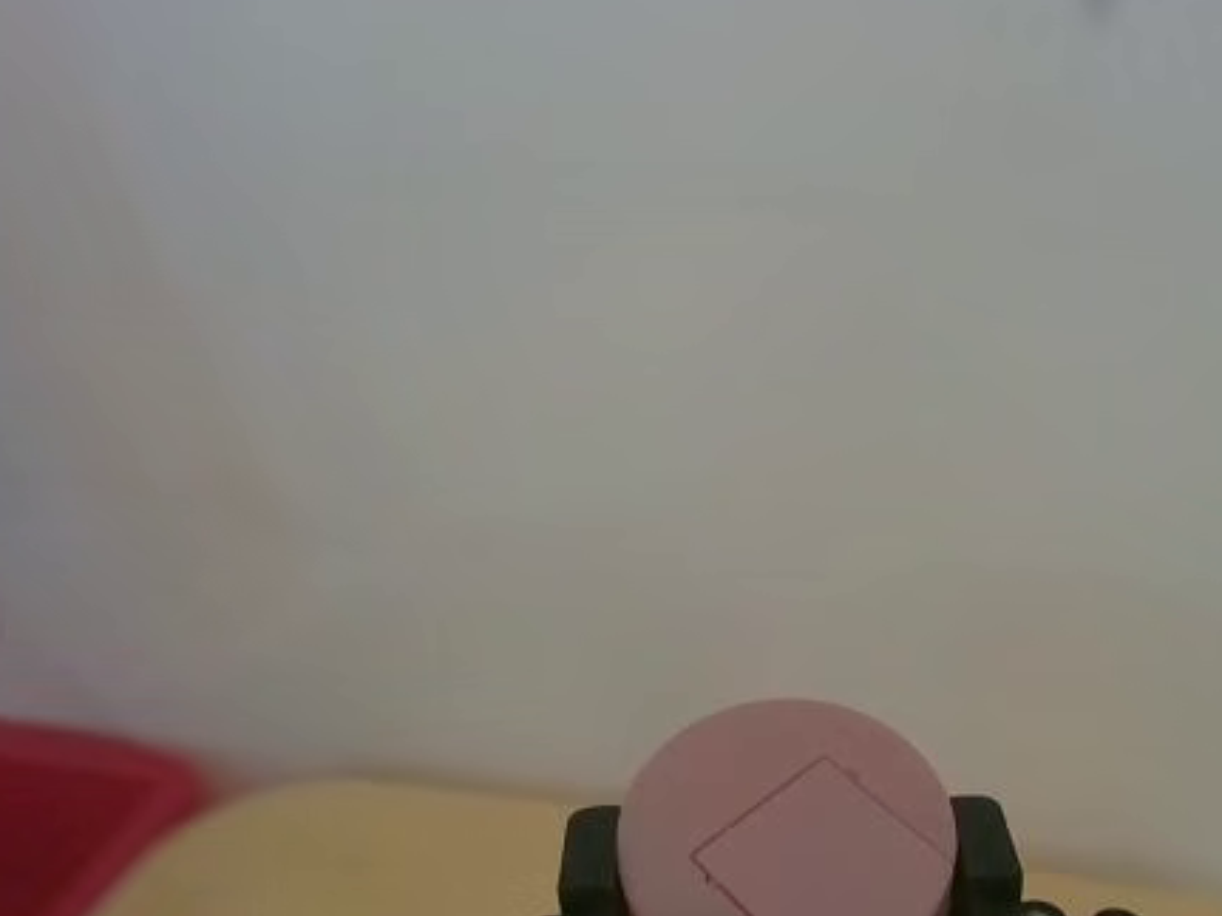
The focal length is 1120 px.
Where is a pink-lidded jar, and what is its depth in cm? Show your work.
Location: (781, 852)
Opposite edges: (627, 896), (949, 875)
Span in the image = sqrt((949 - 627)^2 + (896 - 875)^2) = 323 px
Physical span: about 4.6 cm
Depth = focal length * physical span / span in the image = 1120 * 4.6 / 323 = 16.0 cm
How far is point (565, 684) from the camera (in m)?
0.325
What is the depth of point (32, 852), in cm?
37.5
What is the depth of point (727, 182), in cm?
24.4
